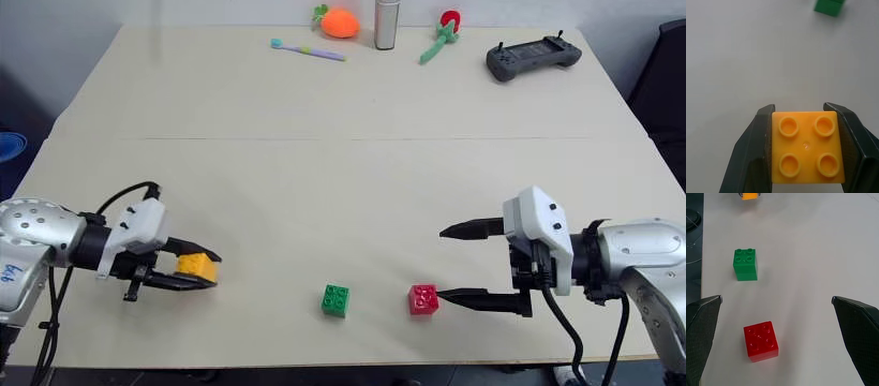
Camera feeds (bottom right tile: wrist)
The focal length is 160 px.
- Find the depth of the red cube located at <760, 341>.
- Its depth is about 15.9 centimetres.
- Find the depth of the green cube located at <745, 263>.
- Its depth is about 21.4 centimetres.
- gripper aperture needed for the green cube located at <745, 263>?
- Looks like 3.1 centimetres.
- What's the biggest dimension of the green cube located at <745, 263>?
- 4.6 centimetres or so.
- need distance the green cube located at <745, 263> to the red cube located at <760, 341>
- ~10.5 centimetres
